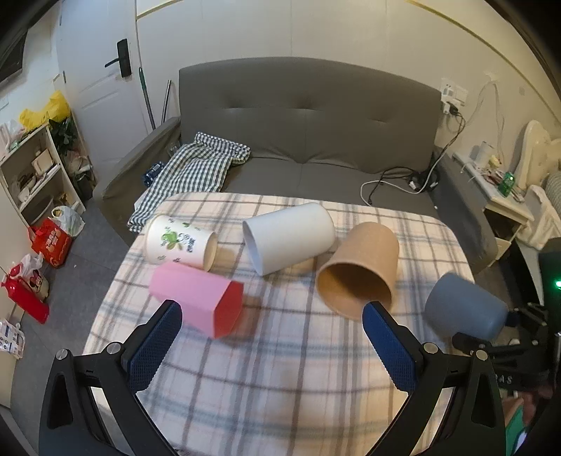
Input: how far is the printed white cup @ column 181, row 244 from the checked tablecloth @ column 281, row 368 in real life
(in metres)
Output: 0.177 m
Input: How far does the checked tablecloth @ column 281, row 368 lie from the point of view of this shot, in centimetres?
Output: 19.4 cm
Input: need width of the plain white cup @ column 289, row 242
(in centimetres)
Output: 6.7 cm
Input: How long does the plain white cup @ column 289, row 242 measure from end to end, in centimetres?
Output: 11.6 cm
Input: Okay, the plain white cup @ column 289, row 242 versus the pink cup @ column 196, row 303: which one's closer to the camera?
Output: the pink cup
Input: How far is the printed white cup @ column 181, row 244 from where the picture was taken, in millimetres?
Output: 237 mm
